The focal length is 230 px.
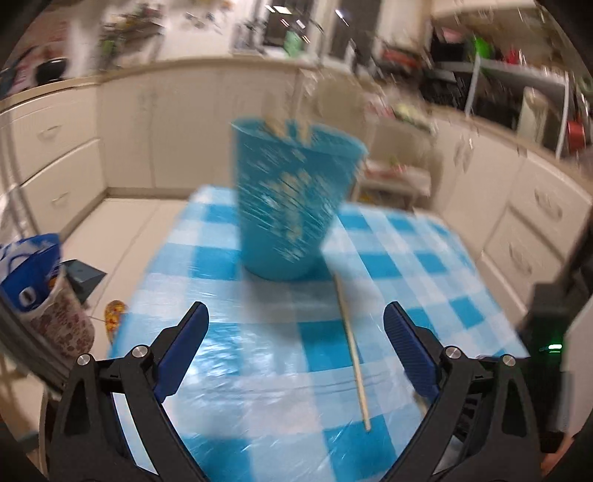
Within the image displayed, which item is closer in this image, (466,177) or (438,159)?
(466,177)

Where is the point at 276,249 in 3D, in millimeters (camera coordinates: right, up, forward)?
(-19, -9, 229)

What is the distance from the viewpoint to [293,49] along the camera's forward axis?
1.175 m

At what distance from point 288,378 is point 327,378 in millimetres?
34

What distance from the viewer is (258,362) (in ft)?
0.574

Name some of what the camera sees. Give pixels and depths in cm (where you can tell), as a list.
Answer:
- blue bag [33, 267]
- blue perforated utensil holder [292, 207]: 19.5 cm

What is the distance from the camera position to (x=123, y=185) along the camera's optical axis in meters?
1.071

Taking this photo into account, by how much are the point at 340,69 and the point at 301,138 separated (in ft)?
5.112

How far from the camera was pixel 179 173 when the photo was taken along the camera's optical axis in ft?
3.613

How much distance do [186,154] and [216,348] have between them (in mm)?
1138

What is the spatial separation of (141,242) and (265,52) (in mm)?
1464

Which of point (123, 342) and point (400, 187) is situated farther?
point (400, 187)

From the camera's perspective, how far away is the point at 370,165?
0.947 metres

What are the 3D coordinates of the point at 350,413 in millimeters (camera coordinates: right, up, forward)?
(46, -143, 146)

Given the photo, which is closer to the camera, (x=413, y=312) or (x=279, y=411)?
(x=279, y=411)

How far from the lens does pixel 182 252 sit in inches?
10.32

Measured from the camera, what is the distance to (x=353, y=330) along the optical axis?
0.220 m

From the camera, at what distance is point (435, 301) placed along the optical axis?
270mm
